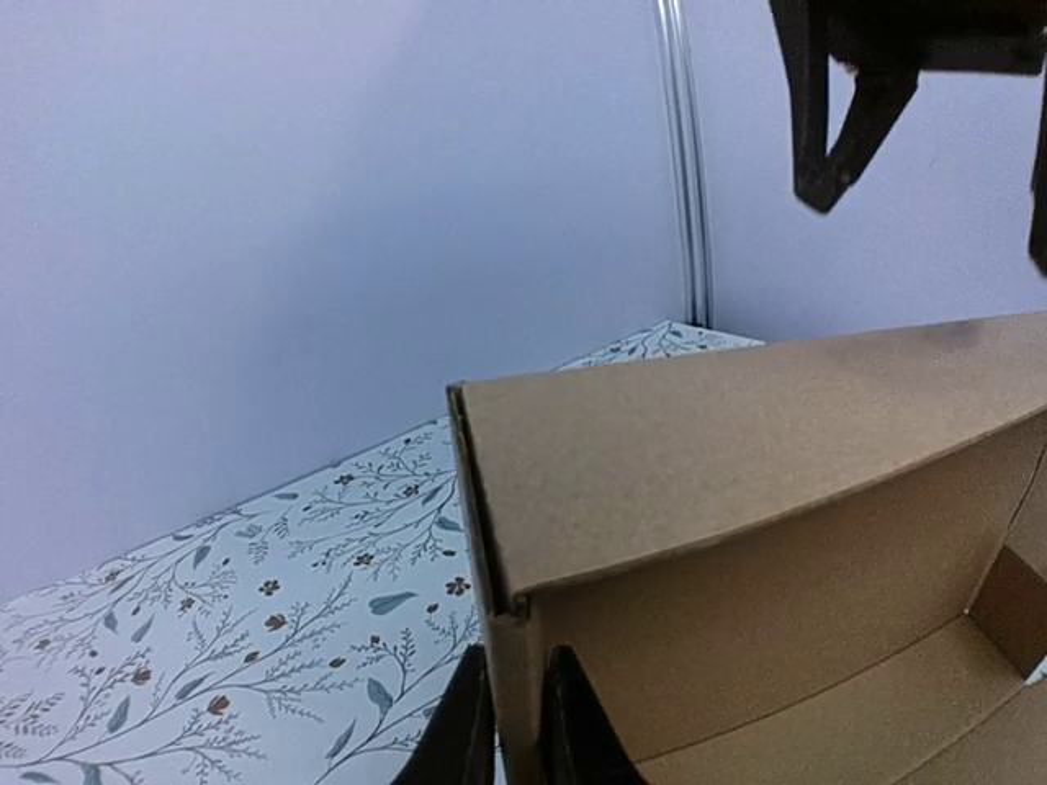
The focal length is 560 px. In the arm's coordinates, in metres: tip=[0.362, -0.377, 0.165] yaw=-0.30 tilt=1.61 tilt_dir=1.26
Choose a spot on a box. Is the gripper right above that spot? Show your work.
Box: pixel (779, 543)
Spot straight below the gripper: (520, 672)
Gap right in the image ≈ 0.076 m
Gap up in the image ≈ 0.058 m
Image right, in the arm's axes = (cos(yaw), sin(yaw)) = (cos(-0.30), sin(-0.30)) = (0.955, -0.296)
Image up, in the arm's axes = (-sin(yaw), cos(yaw)) = (0.296, 0.955)
Move = gap right × image right + gap up × image up = 0.076 × (0.955, -0.296) + 0.058 × (0.296, 0.955) = (0.090, 0.033) m
Target = tip + move = (0.362, -0.377) + (0.090, 0.033) = (0.452, -0.344) m
Length of the move = √(0.090² + 0.033²) = 0.096 m
Lined up (within 0.02 m)? 0.096 ≥ 0.02, so no
